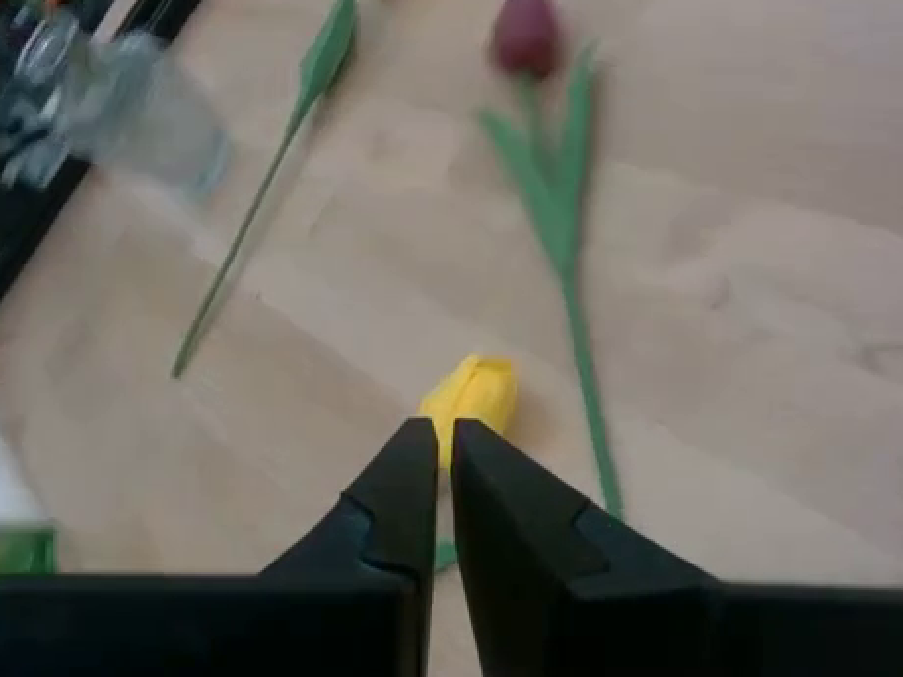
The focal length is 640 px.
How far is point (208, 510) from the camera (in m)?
0.333
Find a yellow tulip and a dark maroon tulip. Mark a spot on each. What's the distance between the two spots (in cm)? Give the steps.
Yellow tulip: at (474, 395), depth ≈ 23.4 cm
Dark maroon tulip: at (527, 24), depth ≈ 30.0 cm
Offset across the image ≈ 17.3 cm
Depth offset = 30.0 - 23.4 = 6.6 cm
Total distance = sqrt(offset across the image^2 + depth offset^2) = sqrt(17.3^2 + 6.6^2) = 18.5 cm
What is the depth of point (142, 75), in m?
0.386
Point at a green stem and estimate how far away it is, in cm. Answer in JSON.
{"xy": [578, 334], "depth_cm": 25.6}
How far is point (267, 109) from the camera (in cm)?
44.6
